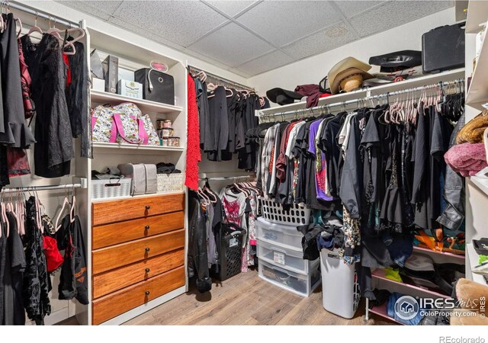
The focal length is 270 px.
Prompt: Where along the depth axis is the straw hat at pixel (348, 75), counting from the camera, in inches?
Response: About 79.9 in.

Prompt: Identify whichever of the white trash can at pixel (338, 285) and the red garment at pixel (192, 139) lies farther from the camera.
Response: The red garment is further away.

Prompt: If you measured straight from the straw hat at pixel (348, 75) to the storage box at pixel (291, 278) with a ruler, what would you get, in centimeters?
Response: The distance is about 166.0 cm.

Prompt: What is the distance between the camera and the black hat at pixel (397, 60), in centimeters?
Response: It's about 194.6 cm away.

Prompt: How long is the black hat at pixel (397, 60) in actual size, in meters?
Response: 0.376 m or so.

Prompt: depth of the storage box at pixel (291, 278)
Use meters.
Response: The depth is 2.214 m.

